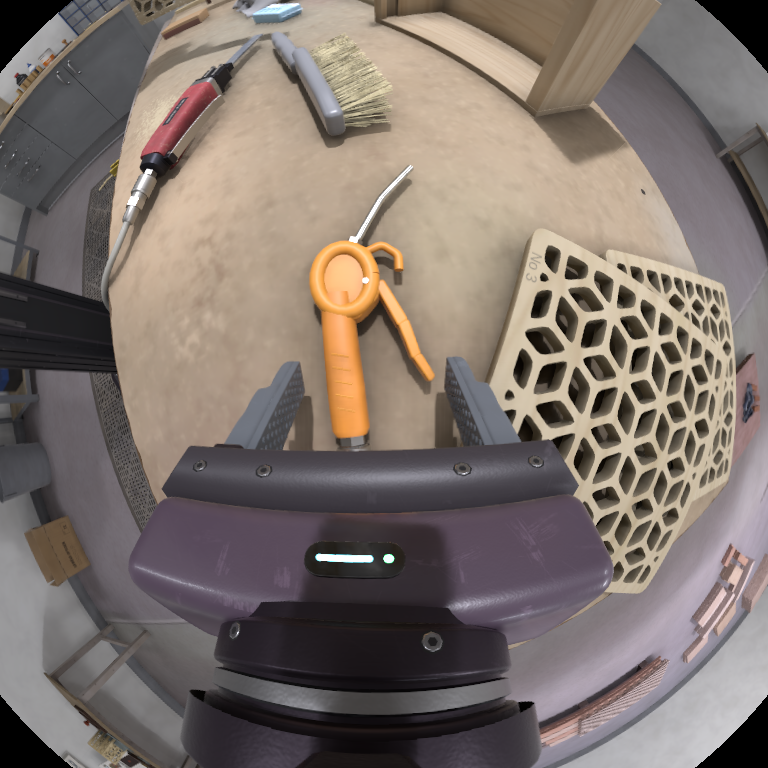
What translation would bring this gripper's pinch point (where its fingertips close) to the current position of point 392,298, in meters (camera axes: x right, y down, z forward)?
(0.011, -0.047, 0.013)

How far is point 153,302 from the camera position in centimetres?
19.7

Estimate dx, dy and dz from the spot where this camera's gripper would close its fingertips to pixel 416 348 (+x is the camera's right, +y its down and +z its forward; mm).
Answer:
(25, -16, 13)

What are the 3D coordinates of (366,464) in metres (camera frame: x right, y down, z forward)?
(-0.004, 0.020, 0.073)

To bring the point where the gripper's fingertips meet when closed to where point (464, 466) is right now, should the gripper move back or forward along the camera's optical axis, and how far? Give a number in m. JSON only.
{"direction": "back", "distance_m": 0.093}

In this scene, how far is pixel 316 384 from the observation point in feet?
0.639

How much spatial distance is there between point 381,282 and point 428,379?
0.066 m

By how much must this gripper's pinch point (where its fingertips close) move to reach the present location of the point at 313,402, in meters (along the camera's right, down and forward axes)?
(-0.041, 0.018, 0.031)

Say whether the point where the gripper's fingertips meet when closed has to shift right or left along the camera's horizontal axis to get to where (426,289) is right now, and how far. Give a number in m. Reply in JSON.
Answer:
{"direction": "right", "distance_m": 0.035}

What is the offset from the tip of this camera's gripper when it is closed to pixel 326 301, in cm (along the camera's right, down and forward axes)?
(-2.9, -4.4, 0.9)

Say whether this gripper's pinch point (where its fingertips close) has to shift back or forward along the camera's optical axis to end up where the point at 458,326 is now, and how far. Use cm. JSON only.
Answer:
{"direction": "forward", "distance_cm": 3.0}

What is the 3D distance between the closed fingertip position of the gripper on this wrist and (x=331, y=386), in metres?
0.027

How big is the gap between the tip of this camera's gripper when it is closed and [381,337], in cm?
4.0

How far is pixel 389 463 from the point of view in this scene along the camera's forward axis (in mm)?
73

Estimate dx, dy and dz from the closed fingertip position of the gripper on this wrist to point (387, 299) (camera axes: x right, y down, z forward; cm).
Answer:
(0.8, -4.6, 1.3)

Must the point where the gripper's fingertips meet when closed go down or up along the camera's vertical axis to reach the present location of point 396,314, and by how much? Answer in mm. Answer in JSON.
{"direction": "up", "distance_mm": 37}

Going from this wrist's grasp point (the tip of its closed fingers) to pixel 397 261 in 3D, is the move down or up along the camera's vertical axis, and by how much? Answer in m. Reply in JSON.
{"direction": "up", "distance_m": 0.074}

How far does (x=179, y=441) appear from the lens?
0.642ft
